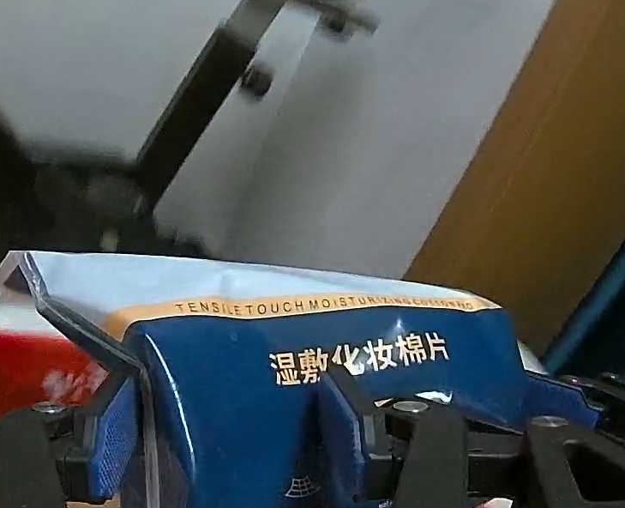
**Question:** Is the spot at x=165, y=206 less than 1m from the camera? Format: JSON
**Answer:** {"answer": false}

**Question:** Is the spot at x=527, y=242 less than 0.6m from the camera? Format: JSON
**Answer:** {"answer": false}

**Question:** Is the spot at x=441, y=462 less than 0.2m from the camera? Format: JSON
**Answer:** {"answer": true}

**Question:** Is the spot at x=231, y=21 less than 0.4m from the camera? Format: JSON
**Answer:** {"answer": false}

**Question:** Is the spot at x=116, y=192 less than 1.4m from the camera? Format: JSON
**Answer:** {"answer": true}

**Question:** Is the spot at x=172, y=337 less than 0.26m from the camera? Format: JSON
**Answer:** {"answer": true}

